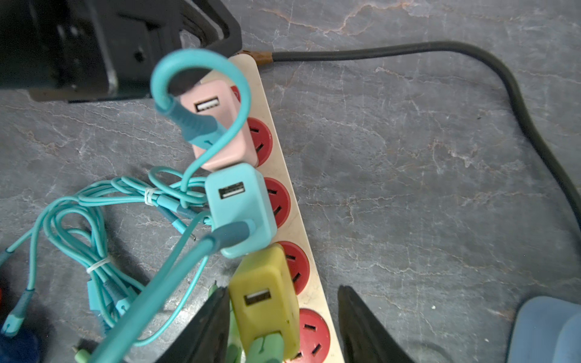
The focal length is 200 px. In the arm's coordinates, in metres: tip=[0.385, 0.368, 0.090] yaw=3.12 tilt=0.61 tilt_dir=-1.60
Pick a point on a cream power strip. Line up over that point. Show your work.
Cream power strip: at (295, 226)
Where the gripper would land: (285, 296)
Error right in the picture ≈ 0.007 m
Error up in the picture ≈ 0.027 m
Picture right, in the arm's axes = (cos(yaw), sin(yaw)) = (cos(3.12), sin(3.12)) = (-1.000, 0.022)
Picture up, in the arm's axes = (-sin(yaw), cos(yaw)) = (-0.022, -1.000)
Move = error right × picture right + error up × picture up = 0.007 × (-1.000, 0.022) + 0.027 × (-0.022, -1.000) = (-0.008, -0.027) m
New position = tip + move = (0.385, 0.368) + (-0.008, -0.027) = (0.377, 0.341) m
Distance to move = √((-0.008)² + (-0.027)²) = 0.028 m
Lined up before the move (within 0.02 m)? 0.028 ≥ 0.02, so no
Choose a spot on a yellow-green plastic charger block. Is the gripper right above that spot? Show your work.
Yellow-green plastic charger block: at (264, 283)
Where the gripper would land: (285, 296)
Error right in the picture ≈ -0.009 m
Error up in the picture ≈ 0.008 m
Picture right, in the arm's axes = (cos(yaw), sin(yaw)) = (cos(3.12), sin(3.12)) = (-1.000, 0.022)
Picture up, in the arm's axes = (-sin(yaw), cos(yaw)) = (-0.022, -1.000)
Move = error right × picture right + error up × picture up = -0.009 × (-1.000, 0.022) + 0.008 × (-0.022, -1.000) = (0.009, -0.008) m
New position = tip + move = (0.385, 0.368) + (0.009, -0.008) = (0.394, 0.360) m
Distance to move = √(0.009² + (-0.008)²) = 0.012 m
Lined up (within 0.02 m)? 0.012 < 0.02, so yes
